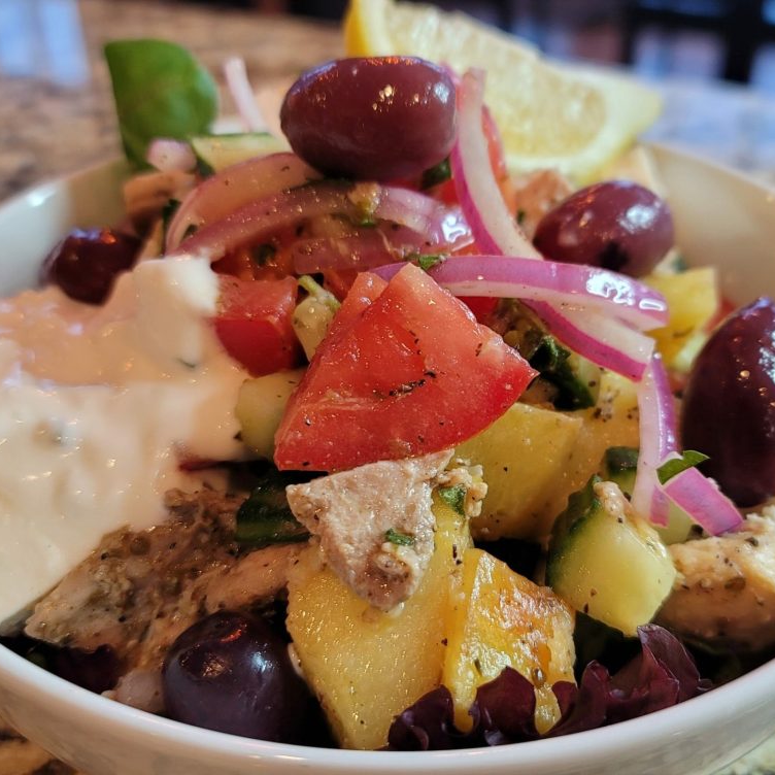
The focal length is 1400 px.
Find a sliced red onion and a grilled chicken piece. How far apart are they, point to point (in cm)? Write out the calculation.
Sliced red onion: at (319, 208), depth ≈ 20.6 cm
Grilled chicken piece: at (159, 581), depth ≈ 19.3 cm
Gap in the image plane ≈ 5.7 cm
Depth gap = 20.6 − 19.3 = 1.3 cm
Straight-line distance = √(gap in the image plane² + depth gap²) = √(5.7² + 1.3²) = 5.8 cm
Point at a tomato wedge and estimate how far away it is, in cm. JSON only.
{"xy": [398, 378], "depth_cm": 18.2}
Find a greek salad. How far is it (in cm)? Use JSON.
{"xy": [377, 427], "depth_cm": 18.2}
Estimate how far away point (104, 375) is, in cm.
20.3
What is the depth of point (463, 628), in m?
0.173
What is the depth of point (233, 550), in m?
0.194
